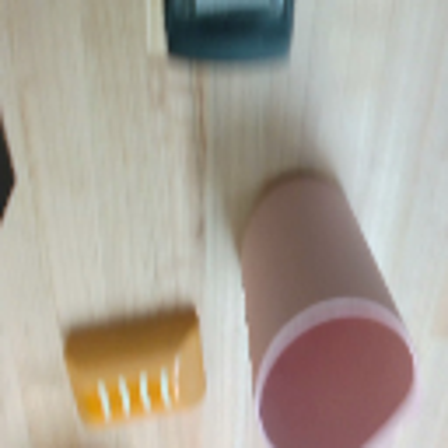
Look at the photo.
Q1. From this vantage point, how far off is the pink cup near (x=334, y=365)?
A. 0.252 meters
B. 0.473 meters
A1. A

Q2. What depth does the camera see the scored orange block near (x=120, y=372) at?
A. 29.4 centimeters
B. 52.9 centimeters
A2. A

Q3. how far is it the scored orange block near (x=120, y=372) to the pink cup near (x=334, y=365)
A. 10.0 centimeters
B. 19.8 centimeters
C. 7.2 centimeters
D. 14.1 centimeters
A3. D

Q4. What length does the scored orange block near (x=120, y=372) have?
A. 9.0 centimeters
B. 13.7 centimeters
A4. A

